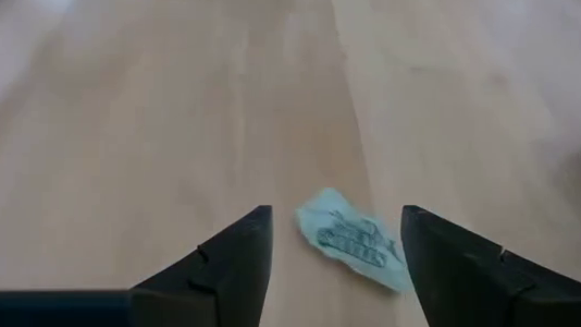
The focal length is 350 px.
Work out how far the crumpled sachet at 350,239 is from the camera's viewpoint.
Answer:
15.4 cm.
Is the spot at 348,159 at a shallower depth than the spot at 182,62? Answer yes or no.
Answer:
Yes.
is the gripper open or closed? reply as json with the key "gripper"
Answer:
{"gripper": "open"}
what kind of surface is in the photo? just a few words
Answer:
light wooden surface
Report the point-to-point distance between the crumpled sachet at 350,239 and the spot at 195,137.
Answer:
9.6 cm.
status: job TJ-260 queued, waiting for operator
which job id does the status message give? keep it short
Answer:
TJ-260
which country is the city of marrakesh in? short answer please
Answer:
morocco
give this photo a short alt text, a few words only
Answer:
small pale green packet with dark print
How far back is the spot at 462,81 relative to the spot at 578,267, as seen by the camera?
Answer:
7.9 cm.
